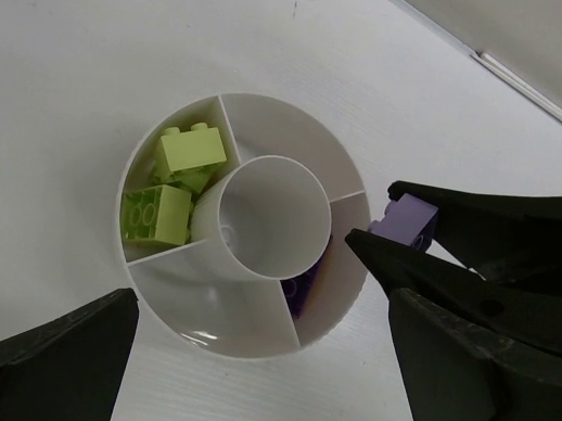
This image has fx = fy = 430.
Taking error as where the robot ended minus where it should be, in image x increasing rightward: if it should be at the purple lego @ (409, 220) but ended at the white divided cup, is the error positive or negative?
Answer: negative
Suppose a toy car drives from the purple lego @ (409, 220) straight to the photo's right side. Does it have to cross the middle of the photo?
Answer: no
